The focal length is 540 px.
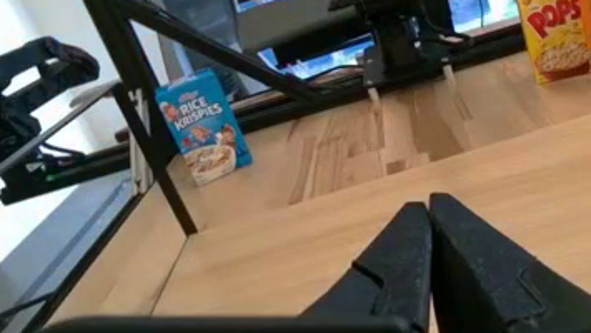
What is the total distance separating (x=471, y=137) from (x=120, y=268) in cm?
37.3

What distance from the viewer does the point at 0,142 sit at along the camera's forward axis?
0.87 m

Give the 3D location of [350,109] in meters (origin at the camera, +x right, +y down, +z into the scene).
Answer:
(0.078, -0.080, 0.744)

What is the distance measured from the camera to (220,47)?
760 mm

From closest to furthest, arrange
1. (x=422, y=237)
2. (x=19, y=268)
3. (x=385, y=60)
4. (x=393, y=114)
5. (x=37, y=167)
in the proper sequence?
1. (x=422, y=237)
2. (x=393, y=114)
3. (x=385, y=60)
4. (x=37, y=167)
5. (x=19, y=268)

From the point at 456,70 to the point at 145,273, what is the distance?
0.47 metres

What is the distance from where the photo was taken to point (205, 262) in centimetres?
41.5

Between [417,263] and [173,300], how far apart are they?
0.34 m

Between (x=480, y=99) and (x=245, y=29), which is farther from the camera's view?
(x=245, y=29)

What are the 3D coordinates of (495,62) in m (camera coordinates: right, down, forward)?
(0.274, -0.142, 0.701)

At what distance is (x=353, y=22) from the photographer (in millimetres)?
1035

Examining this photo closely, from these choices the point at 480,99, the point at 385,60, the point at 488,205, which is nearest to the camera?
the point at 488,205

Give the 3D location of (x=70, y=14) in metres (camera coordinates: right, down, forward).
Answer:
(-1.181, -0.820, 3.025)

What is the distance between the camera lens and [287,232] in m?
0.41

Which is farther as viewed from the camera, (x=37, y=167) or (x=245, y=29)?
(x=245, y=29)

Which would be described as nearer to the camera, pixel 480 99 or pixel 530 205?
pixel 530 205

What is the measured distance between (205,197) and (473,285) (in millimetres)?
595

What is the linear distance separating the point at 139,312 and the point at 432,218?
0.44m

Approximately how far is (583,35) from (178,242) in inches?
18.96

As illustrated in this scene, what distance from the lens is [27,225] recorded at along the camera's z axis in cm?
308.0

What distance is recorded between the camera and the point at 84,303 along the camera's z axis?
1.744ft

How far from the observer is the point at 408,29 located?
72.3 cm

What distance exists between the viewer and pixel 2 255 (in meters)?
2.92
